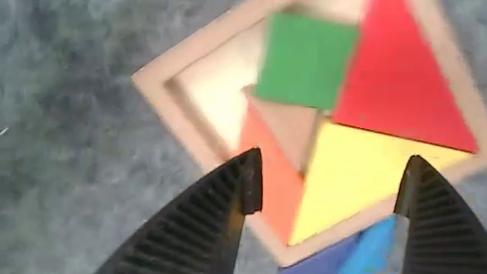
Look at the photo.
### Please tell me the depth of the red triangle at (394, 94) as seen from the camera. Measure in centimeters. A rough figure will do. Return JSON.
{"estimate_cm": 17}

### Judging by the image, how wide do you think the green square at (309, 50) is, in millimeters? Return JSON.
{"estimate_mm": 34}

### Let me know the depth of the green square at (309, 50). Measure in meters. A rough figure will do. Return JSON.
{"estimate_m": 0.17}

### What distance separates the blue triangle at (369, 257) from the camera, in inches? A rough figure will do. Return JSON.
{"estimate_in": 8}

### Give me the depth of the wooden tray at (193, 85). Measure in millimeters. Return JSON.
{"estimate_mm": 182}

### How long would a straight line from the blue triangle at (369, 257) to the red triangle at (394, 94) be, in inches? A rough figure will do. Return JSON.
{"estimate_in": 3}

